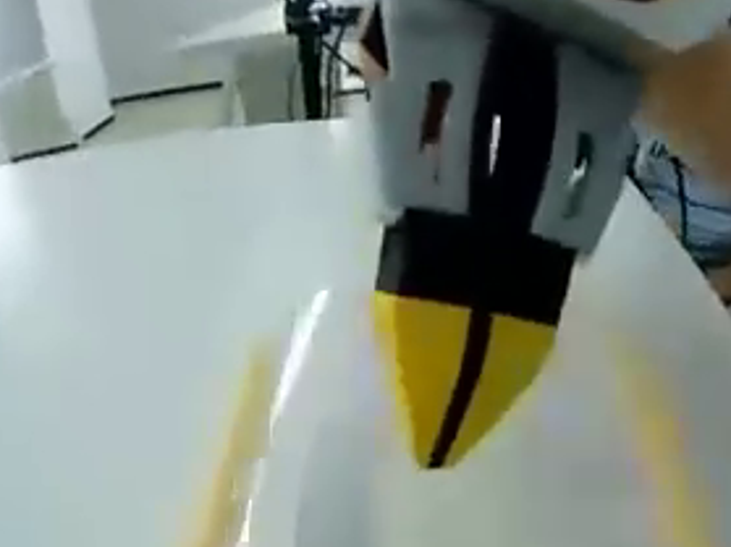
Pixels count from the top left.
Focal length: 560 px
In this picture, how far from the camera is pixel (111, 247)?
Roughly 0.475 m.

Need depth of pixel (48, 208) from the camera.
Roughly 0.594 m.

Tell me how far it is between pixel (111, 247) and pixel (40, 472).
Roughly 0.265 m.

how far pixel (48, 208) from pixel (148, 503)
Roughly 0.495 m.

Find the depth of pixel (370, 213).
Roughly 0.477 m.

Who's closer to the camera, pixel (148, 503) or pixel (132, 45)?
Pixel (148, 503).

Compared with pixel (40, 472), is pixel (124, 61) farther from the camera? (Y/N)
Y.

